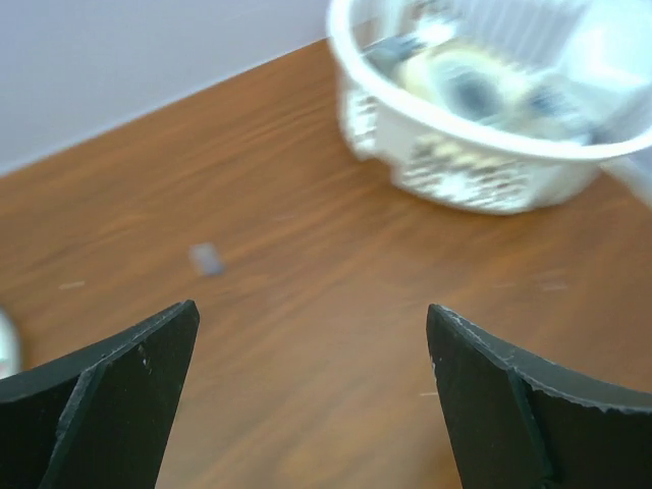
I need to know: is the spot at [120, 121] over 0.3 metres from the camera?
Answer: Yes
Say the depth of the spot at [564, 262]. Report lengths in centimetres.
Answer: Its depth is about 50.1 centimetres.
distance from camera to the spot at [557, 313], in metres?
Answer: Around 0.471 metres.
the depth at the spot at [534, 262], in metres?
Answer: Roughly 0.499 metres from the viewpoint.
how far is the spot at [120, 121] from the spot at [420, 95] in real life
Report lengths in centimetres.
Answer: It comes to 42.8 centimetres.
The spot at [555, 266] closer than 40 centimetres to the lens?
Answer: No
